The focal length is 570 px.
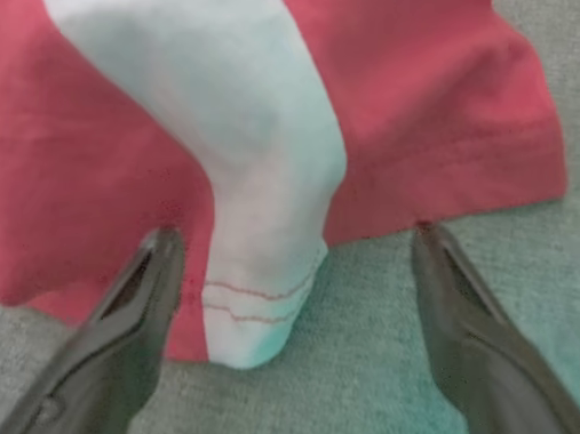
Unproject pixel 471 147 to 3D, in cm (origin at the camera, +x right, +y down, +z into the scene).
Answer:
(4.1, -1.6, 12.7)

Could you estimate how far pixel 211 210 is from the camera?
0.378 feet

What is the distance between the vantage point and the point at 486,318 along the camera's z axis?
8.3cm

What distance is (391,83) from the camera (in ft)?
0.365

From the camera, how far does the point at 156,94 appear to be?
0.100m

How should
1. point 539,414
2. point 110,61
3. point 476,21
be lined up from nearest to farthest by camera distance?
point 539,414 < point 110,61 < point 476,21

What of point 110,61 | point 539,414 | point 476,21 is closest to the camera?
point 539,414

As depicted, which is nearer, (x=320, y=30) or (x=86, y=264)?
(x=320, y=30)

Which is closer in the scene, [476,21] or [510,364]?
[510,364]

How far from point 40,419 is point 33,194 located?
0.055 m

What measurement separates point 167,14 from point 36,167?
0.136ft

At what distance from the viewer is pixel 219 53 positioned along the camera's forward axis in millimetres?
94

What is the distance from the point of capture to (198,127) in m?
0.102

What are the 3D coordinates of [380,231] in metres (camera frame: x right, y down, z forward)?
(0.022, 0.003, 0.138)

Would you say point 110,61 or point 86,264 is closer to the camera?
point 110,61

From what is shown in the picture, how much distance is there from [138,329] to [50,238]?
4.5cm

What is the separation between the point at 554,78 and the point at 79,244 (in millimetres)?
130

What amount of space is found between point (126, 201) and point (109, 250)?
0.013 metres

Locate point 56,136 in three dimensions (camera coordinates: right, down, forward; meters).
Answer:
(-0.045, -0.015, 0.107)

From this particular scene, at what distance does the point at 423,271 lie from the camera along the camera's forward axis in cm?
9.5

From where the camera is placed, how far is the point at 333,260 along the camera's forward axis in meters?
0.138

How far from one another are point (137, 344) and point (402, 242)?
73 millimetres

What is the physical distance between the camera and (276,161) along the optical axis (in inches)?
3.96
